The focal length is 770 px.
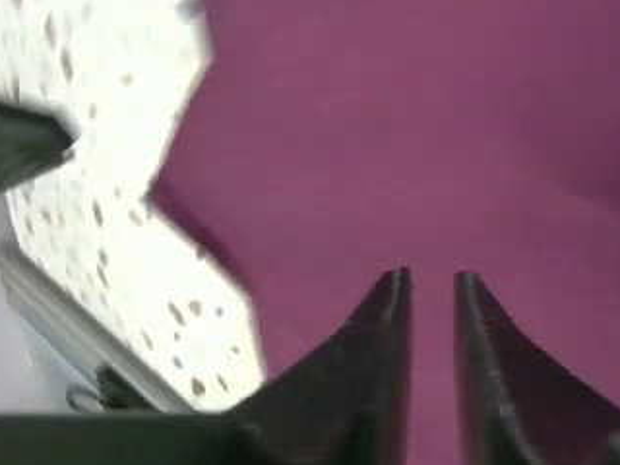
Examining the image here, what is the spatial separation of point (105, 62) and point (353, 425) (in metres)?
0.43

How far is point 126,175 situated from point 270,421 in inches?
18.16

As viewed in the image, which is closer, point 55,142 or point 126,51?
point 55,142

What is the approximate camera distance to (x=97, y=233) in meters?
0.61

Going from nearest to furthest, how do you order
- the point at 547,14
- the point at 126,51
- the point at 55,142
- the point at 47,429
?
the point at 47,429 → the point at 547,14 → the point at 55,142 → the point at 126,51

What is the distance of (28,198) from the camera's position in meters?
0.69

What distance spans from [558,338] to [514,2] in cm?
10.2

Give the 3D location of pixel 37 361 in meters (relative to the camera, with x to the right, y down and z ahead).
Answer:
(-0.295, 0.141, 0.907)

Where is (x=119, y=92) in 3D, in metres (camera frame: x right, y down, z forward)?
(-0.113, -0.085, 0.479)

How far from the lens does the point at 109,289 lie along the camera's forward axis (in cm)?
64.4

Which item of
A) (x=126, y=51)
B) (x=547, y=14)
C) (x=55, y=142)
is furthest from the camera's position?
(x=126, y=51)

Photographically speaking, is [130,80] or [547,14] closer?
[547,14]

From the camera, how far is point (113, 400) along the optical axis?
72.8 cm

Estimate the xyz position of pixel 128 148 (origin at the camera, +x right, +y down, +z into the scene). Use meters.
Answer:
(-0.112, -0.054, 0.503)

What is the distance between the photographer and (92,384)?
0.78 meters

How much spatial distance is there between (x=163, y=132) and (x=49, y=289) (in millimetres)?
370

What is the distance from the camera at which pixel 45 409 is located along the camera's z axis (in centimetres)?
98.0

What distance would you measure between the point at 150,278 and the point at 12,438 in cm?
54.4

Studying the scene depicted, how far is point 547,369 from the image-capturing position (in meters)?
0.09

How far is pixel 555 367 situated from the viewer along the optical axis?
9.3cm

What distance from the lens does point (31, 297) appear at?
2.687ft

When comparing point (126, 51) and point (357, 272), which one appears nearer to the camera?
point (357, 272)
